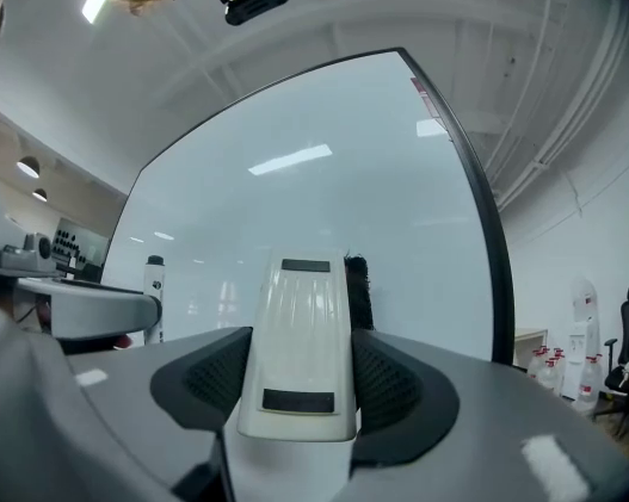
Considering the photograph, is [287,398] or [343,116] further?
[343,116]

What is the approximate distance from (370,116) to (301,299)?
289mm

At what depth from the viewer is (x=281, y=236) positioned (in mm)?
235

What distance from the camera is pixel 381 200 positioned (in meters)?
0.20

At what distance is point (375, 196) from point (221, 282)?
0.25 m

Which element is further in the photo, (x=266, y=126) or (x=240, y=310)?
(x=266, y=126)

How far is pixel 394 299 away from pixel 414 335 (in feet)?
0.13

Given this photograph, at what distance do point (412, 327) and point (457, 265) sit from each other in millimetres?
74

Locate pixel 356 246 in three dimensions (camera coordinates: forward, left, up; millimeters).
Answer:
(195, -46, 5)

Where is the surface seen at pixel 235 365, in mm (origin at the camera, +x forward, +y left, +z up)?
(86, 43, -64)

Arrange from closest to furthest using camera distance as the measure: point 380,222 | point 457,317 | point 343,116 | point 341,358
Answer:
point 341,358 → point 457,317 → point 380,222 → point 343,116

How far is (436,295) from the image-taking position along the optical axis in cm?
15.5

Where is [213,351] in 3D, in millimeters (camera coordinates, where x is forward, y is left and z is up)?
(70, 45, -47)

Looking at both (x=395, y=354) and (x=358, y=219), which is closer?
(x=395, y=354)

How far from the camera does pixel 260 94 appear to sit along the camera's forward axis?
15.52 inches

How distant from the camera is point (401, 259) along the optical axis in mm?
175

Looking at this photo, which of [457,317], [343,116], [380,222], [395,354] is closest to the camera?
[395,354]

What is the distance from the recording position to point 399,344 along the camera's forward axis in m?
0.08

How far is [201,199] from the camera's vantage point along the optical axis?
1.109 feet

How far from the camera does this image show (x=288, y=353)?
9.6cm

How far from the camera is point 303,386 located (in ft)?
0.29

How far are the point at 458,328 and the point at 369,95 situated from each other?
363 mm

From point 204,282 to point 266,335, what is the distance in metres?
0.24
